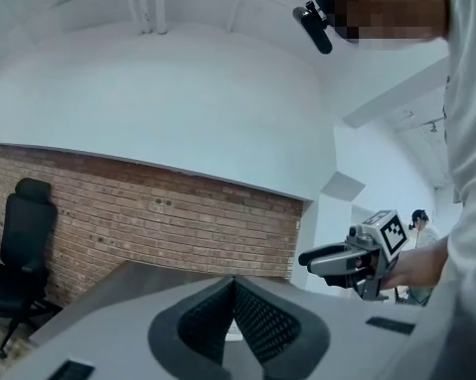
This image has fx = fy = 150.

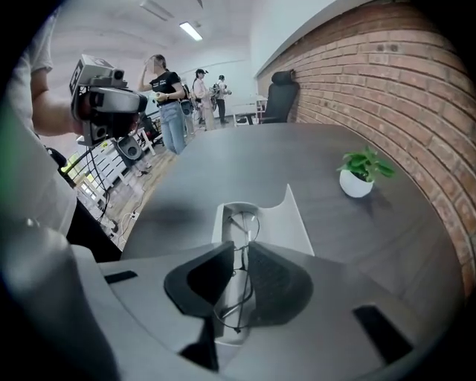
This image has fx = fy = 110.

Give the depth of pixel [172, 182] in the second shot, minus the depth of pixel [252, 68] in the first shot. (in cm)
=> -92.5
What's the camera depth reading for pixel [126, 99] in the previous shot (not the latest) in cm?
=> 84.5
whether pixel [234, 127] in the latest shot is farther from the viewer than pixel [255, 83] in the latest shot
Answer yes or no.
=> no
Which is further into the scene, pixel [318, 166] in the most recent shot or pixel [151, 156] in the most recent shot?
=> pixel [151, 156] in the most recent shot
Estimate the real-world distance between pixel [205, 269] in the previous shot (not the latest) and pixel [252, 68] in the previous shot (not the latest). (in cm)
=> 171.9
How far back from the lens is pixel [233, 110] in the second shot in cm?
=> 151.6
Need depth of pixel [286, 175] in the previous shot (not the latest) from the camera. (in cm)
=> 108.0
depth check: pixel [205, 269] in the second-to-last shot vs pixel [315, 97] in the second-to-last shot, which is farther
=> pixel [315, 97] in the second-to-last shot
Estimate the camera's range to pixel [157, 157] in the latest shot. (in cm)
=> 230.3
